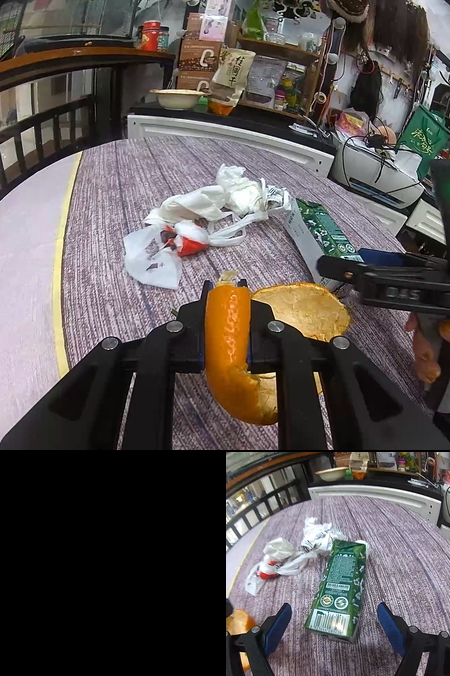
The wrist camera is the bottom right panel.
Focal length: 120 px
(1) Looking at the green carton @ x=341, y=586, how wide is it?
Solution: About 4.3 cm across.
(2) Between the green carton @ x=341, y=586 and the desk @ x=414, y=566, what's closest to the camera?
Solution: I'd say the green carton.
